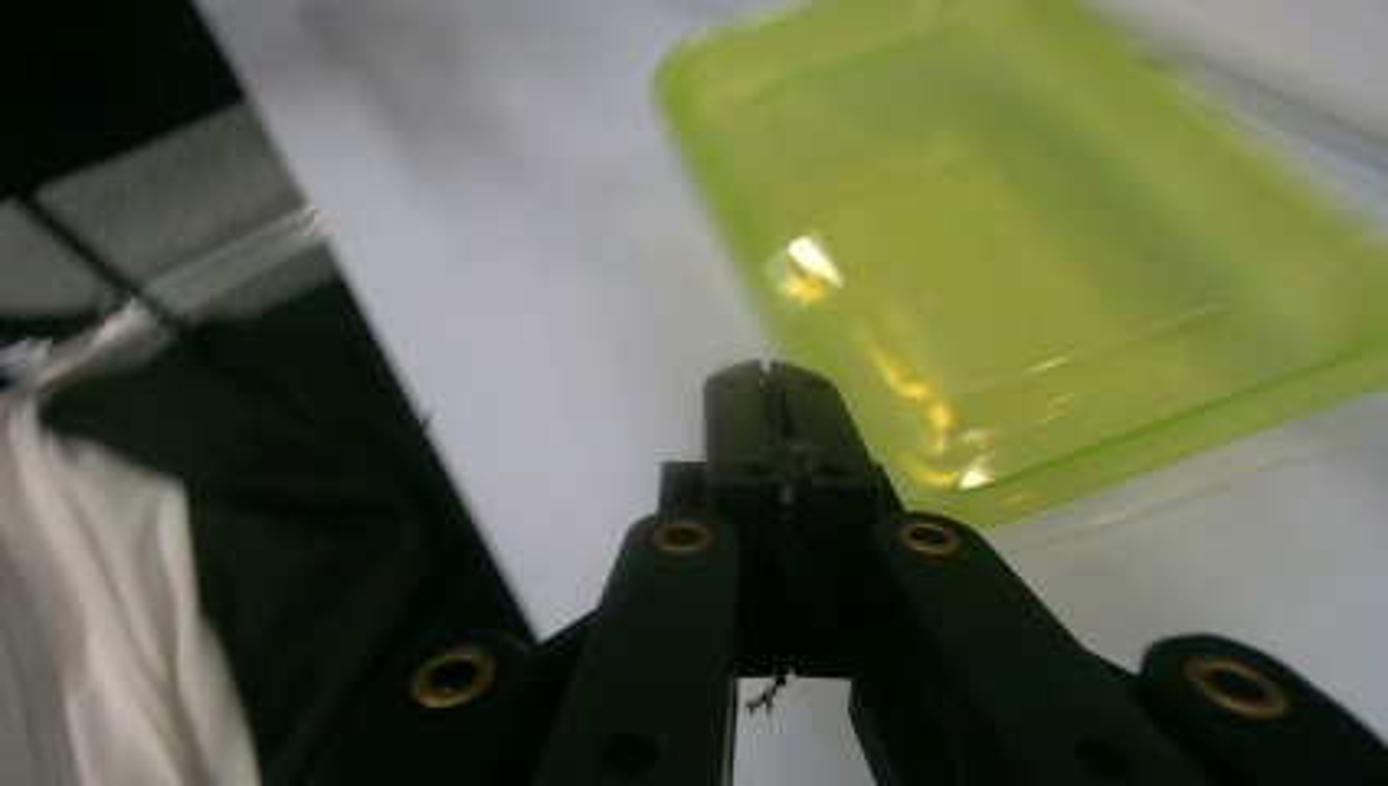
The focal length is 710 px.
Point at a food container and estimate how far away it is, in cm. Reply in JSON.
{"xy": [1049, 230], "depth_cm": 20.4}
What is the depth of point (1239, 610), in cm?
14.5
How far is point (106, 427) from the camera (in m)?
0.208
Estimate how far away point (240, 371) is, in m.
0.214
